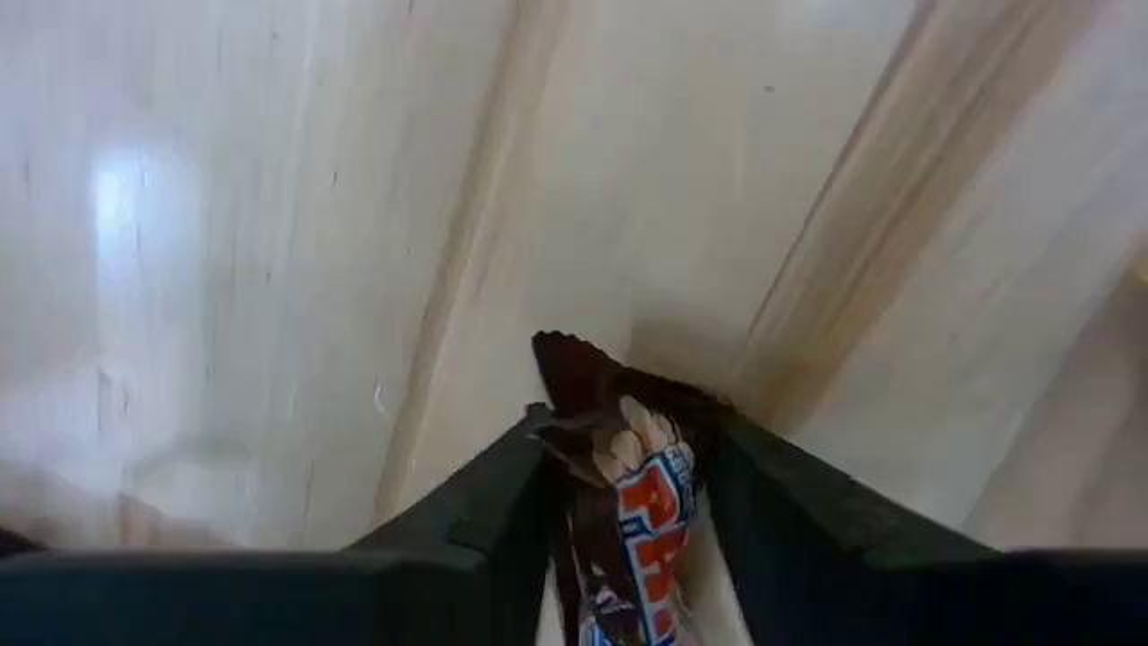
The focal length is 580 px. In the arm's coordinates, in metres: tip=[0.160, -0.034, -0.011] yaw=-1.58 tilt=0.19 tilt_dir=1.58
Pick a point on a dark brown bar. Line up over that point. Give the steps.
Dark brown bar: at (617, 512)
Spot straight below the gripper: (632, 429)
Error right in the picture ≈ 0.000 m
Error up in the picture ≈ 0.000 m
Picture right, in the arm's axes = (cos(yaw), sin(yaw)) = (cos(-1.58), sin(-1.58)) = (-0.009, -1.000)
Picture up, in the arm's axes = (-sin(yaw), cos(yaw)) = (1.000, -0.009)
Move = error right · picture right + error up · picture up = 0.000 · (-0.009, -1.000) + 0.000 · (1.000, -0.009) = (0.000, 0.000) m
Target = tip + move = (0.160, -0.034) + (0.000, 0.000) = (0.160, -0.034) m
Length of the move = √(0.000² + 0.000²) = 0.000 m
Lined up to begin with (within 0.02 m)? 0.000 < 0.02, so yes
